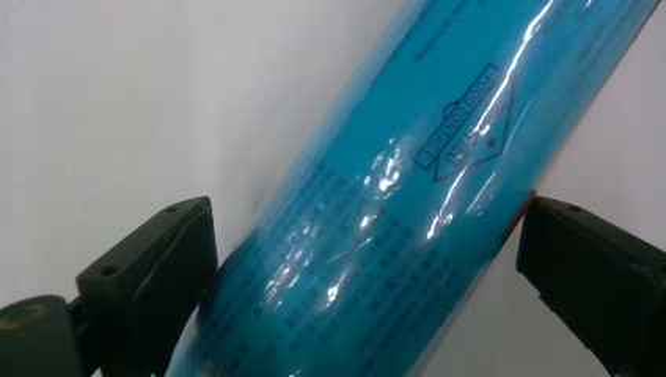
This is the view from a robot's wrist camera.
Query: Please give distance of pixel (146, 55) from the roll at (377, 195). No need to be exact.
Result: Approximately 11 cm.
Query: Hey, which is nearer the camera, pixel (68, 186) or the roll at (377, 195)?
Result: The closer one is the roll at (377, 195).
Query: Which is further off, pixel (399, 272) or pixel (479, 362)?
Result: That's pixel (479, 362).
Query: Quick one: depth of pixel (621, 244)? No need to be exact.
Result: Pixel (621, 244) sits about 7 cm away.
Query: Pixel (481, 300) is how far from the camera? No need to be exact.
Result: The camera is 13 cm from pixel (481, 300).
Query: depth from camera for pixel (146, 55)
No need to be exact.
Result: 13 cm.
